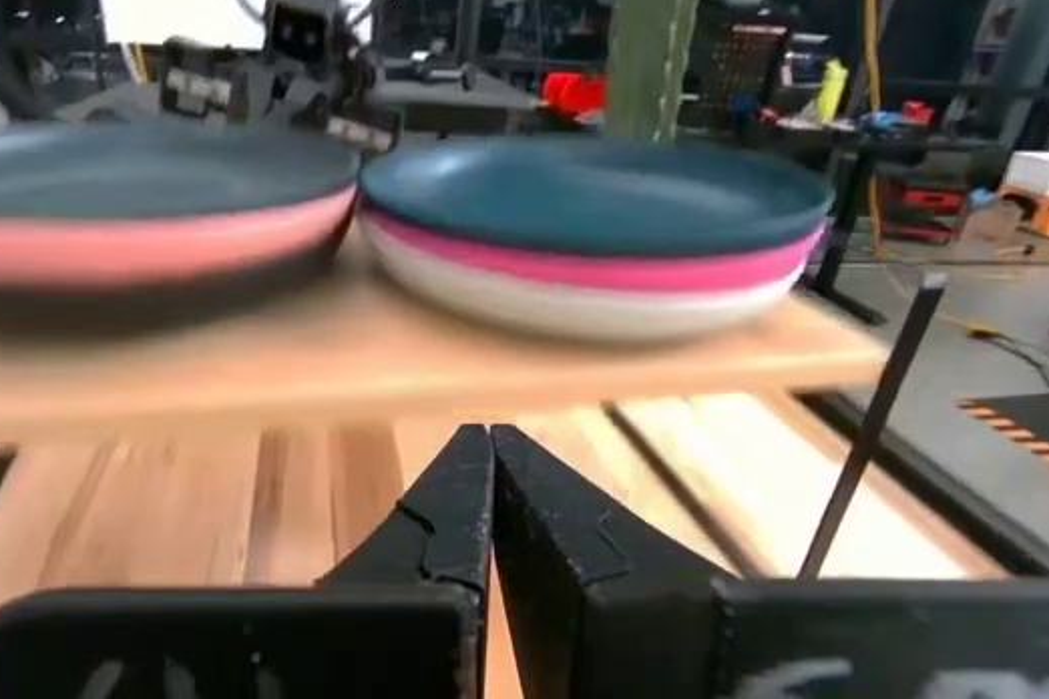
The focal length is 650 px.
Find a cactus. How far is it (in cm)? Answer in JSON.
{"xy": [642, 65], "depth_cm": 55.3}
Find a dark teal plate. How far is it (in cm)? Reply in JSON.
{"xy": [573, 195], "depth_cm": 33.6}
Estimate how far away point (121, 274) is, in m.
0.192
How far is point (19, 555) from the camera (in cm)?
31.7
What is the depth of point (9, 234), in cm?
17.7
